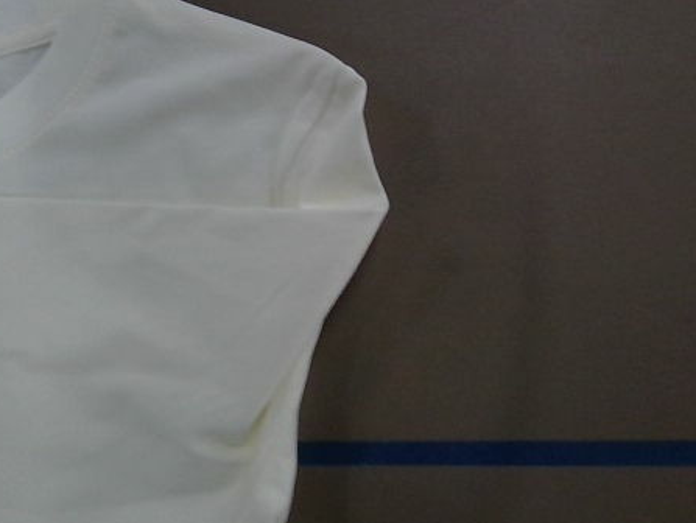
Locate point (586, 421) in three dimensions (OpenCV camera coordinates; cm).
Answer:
(9.5, 6.3, 29.4)

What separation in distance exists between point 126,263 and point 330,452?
0.381 ft

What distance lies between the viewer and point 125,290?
0.30 meters

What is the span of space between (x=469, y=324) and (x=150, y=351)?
13.3 cm

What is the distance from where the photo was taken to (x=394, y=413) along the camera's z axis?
297mm

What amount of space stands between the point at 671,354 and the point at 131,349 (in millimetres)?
220

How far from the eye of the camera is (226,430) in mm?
294

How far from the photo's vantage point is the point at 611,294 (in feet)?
0.97

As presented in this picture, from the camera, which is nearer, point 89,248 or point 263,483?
point 263,483

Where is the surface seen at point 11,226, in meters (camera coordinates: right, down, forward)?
(-0.146, -0.015, 0.309)

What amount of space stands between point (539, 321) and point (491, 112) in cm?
8.9

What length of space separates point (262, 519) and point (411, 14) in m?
0.22

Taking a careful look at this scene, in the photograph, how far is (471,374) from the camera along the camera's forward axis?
0.30 meters

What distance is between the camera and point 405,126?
0.30m

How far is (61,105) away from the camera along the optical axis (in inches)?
12.21

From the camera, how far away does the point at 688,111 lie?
297 mm

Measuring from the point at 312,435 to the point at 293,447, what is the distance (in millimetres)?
13

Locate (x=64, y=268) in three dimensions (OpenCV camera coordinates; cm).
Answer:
(-12.1, 0.3, 30.6)

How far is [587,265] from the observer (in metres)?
0.30
